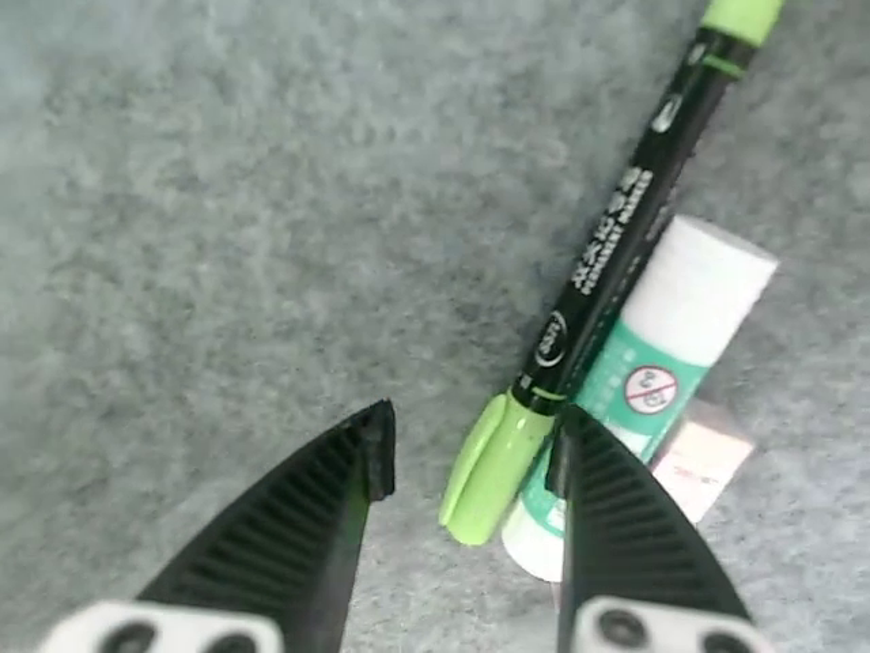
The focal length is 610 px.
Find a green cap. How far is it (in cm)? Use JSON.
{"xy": [503, 445], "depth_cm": 13.4}
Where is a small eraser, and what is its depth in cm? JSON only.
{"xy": [704, 452], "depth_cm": 12.8}
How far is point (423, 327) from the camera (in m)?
0.133
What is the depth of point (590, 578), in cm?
8.5
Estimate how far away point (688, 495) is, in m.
0.133
